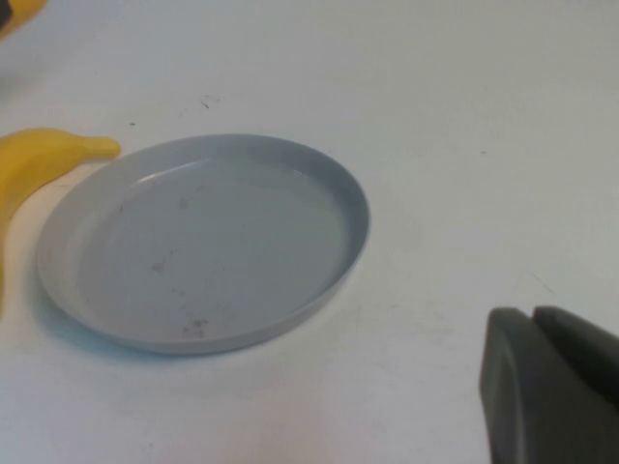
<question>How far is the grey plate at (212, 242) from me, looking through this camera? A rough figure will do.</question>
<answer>Its depth is about 34cm.</answer>
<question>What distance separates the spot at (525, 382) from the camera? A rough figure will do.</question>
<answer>Close to 8cm.</answer>
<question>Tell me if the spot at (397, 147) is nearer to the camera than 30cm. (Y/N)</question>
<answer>N</answer>
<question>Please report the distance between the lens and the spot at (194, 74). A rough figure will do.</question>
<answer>50cm or so.</answer>
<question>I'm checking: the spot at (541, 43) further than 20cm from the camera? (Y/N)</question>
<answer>Y</answer>
